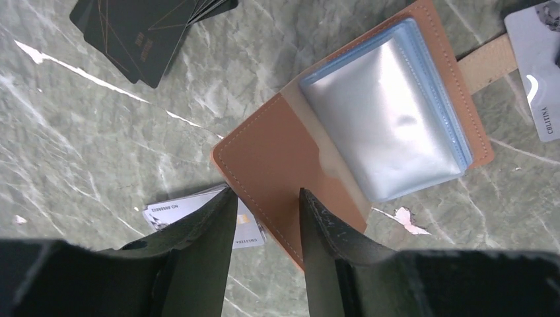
Prompt: With pixel columns counted from the left edge, is the card holder near x=376, y=94's column minus the centre column negative or positive?
Response: positive

Prompt: Suppose the card holder near x=376, y=94 gets nudged to the left in the picture; would it end up more centred?
Response: yes

Prompt: Taking the gripper as zero, is the thin silver-grey credit card near x=533, y=23's sideways error toward the camera's right or left?
Response: right

